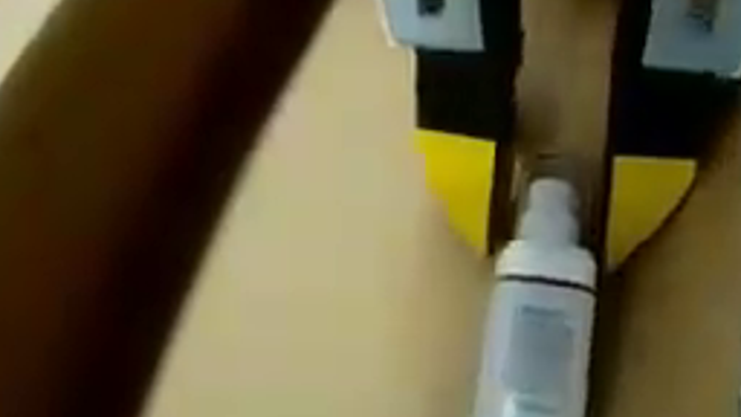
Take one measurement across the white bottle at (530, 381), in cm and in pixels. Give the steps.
Real size ~ 2.7 cm
Opposite edges: (481, 373), (586, 392)
Size in the image = sqrt((586 - 481)**2 + (392 - 373)**2) = 107 px
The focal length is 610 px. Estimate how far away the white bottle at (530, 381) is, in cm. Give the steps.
Depth = focal length * real size / size in the image = 610 * 2.7 / 107 = 15.4 cm
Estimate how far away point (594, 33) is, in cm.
23.4
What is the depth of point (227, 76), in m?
0.193
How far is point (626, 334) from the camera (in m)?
0.156
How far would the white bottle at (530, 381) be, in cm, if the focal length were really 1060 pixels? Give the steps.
Depth = focal length * real size / size in the image = 1060 * 2.7 / 107 = 26.7 cm
